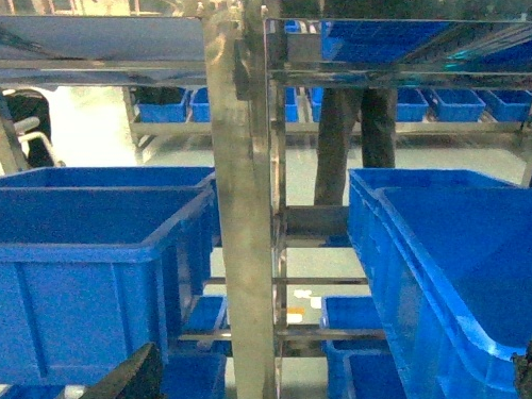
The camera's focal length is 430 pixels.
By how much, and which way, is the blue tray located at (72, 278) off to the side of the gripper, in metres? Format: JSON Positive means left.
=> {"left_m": 0.248}
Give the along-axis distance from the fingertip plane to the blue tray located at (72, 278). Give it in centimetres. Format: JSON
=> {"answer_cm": 30.2}
